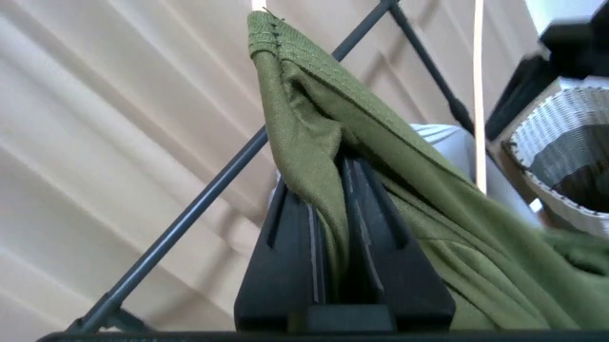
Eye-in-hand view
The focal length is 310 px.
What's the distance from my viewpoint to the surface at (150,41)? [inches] 22.6
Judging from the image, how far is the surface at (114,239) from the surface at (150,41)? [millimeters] 385
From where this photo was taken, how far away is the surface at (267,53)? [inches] 4.2
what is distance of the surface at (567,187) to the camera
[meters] 1.026
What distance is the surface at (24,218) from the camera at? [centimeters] 48.6
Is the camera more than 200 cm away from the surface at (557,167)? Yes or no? No
